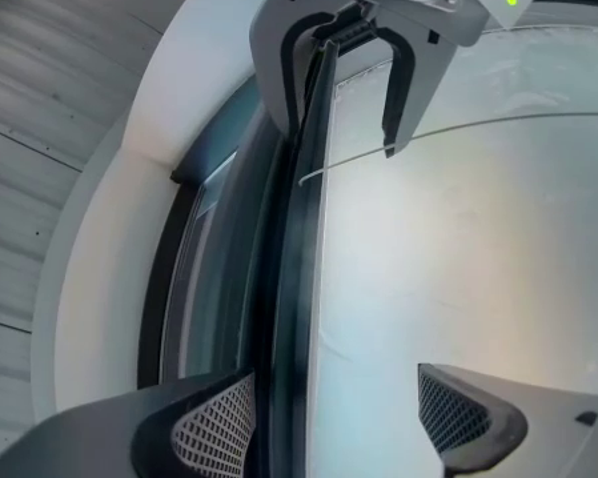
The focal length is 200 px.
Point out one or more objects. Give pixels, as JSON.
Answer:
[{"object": "bar", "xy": [353, 72]}]

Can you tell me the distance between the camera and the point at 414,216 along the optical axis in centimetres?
15.5

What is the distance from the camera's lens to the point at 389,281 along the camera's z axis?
5.80 inches

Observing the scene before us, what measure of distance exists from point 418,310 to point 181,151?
2.912 feet

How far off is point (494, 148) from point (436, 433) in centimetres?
21.7

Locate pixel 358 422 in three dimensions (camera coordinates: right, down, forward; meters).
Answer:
(0.041, 0.142, 0.111)

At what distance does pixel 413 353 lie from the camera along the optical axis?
0.111m

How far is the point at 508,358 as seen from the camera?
2.64 inches

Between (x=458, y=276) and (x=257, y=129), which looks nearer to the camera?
(x=458, y=276)

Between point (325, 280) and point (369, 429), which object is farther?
point (325, 280)

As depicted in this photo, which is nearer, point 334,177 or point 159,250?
point 334,177

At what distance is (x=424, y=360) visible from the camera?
104mm

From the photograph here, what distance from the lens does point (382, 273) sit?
15.4 centimetres

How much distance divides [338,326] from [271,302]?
0.279 ft

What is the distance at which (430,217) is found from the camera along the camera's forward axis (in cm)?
14.4

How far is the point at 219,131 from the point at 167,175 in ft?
1.229

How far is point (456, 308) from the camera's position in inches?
4.10

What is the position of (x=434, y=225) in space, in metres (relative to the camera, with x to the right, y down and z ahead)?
(0.107, -0.014, 0.140)
